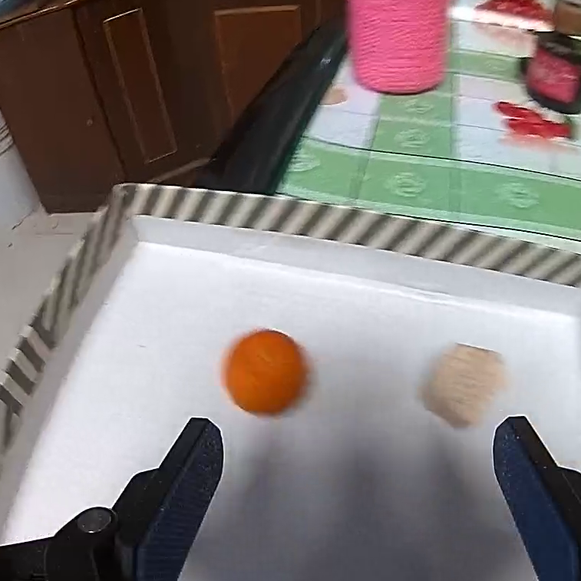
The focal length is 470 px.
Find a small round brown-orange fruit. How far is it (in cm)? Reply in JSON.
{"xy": [262, 370], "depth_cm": 15.7}
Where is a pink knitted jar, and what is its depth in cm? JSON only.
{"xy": [399, 16], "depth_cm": 29.1}
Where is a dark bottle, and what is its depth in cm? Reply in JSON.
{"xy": [561, 64], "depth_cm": 31.0}
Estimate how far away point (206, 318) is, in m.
0.194
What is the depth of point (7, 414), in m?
0.130
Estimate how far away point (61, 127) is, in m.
1.134
